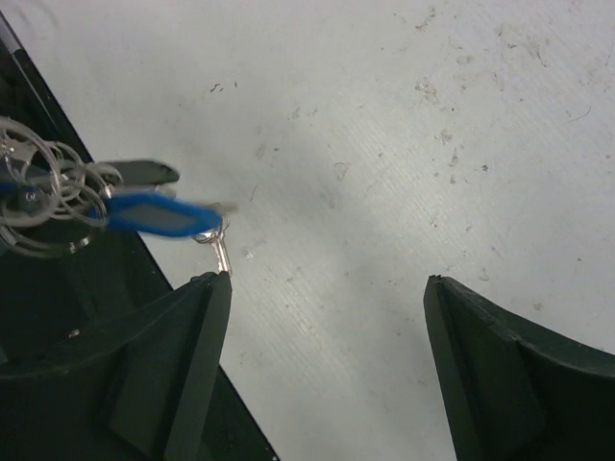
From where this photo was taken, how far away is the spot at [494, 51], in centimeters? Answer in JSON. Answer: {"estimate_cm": 27.3}
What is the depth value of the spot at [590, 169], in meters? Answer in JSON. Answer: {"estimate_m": 0.253}
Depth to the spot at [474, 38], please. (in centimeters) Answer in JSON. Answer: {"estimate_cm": 27.7}
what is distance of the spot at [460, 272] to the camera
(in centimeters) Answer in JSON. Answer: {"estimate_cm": 26.3}
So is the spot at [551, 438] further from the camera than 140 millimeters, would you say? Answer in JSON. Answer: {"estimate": false}
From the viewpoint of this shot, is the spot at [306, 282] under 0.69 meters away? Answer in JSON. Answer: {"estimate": true}
